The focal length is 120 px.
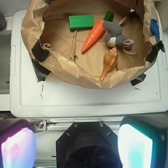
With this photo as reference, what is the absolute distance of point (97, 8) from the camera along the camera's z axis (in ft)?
0.970

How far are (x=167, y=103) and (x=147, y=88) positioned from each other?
0.067 metres

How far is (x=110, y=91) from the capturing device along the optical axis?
286mm

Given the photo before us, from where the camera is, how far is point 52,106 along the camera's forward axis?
274 mm

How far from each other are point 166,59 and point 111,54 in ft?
0.517

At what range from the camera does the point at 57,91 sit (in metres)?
0.277

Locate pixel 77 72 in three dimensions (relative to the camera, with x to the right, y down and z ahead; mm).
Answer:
(-10, -16, 164)

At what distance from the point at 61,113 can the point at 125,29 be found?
0.264m

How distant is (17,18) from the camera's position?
0.968ft

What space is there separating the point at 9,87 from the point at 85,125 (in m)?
0.209

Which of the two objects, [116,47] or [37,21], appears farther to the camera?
[116,47]

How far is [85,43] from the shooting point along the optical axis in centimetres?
27.3

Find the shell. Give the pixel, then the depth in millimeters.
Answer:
(109, 61), 264 millimeters

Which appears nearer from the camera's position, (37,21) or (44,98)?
(37,21)

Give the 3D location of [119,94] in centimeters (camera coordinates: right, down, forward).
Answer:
(8.7, 2.5, 28.7)

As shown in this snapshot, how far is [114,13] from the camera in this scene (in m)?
0.300

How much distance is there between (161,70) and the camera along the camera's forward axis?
0.990 ft

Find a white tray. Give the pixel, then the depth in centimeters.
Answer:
[89,101], 28.0 centimeters
